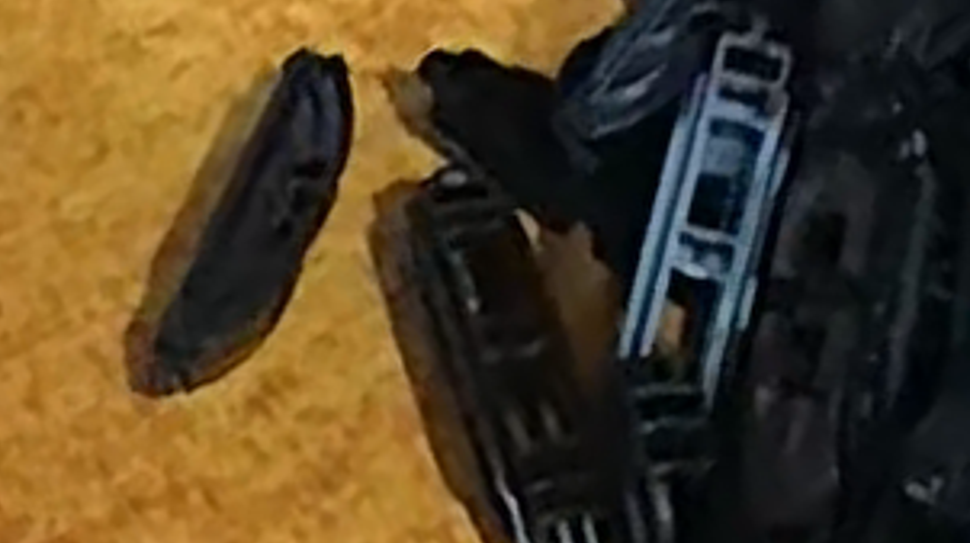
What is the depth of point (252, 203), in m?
0.37
